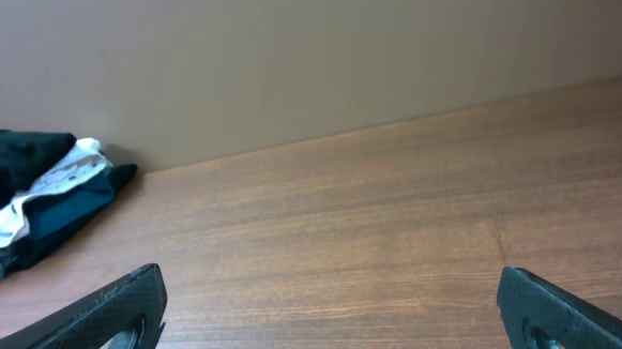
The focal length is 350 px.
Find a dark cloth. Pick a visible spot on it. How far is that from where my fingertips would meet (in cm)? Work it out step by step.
Where the fingertips would meet: at (338, 282), depth ≈ 9.5 cm
Dark cloth: at (60, 213), depth ≈ 56.2 cm
Forward = object depth - fingertip depth = 56.2 - 9.5 = 46.7 cm
Right of the fingertips ≈ -45.6 cm
Down from the fingertips ≈ 6.1 cm
Distance = sqrt(forward^2 + right^2 + down^2) = sqrt(46.7^2 + (-45.6)^2 + 6.1^2) = 65.6 cm
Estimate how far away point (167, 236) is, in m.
0.489
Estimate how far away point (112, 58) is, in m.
0.598
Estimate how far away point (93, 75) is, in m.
0.620
